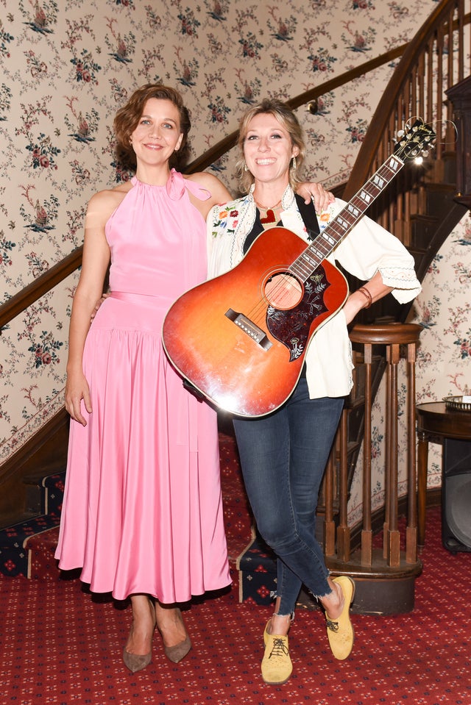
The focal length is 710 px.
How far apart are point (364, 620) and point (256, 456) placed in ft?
3.18

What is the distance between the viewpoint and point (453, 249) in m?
3.81

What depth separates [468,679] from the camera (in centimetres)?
208

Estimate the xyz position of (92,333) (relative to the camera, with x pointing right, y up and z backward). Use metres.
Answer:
(-0.43, 0.06, -2.12)

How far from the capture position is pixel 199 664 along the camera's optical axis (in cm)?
218

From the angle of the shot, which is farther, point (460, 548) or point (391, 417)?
point (460, 548)

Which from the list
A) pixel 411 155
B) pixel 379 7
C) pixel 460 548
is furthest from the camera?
pixel 379 7

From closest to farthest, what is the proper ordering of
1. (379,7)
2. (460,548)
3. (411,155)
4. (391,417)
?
(411,155), (391,417), (460,548), (379,7)

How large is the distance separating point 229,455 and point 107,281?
4.05ft

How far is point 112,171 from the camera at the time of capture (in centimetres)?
388

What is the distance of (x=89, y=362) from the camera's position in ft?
6.92

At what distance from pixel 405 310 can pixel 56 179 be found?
1.87 m

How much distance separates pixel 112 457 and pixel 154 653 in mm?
667

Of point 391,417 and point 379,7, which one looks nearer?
point 391,417

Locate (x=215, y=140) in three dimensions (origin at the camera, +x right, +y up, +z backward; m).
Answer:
(-0.13, 1.41, -4.69)

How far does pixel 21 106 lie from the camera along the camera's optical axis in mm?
3350

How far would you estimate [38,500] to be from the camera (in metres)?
3.40

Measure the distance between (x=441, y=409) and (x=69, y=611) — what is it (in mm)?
1836

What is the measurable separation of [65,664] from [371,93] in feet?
12.9

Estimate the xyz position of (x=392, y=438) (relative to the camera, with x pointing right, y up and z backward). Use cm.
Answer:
(56, -31, -254)

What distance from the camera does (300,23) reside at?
190 inches

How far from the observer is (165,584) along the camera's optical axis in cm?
211

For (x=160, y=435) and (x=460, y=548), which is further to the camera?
(x=460, y=548)
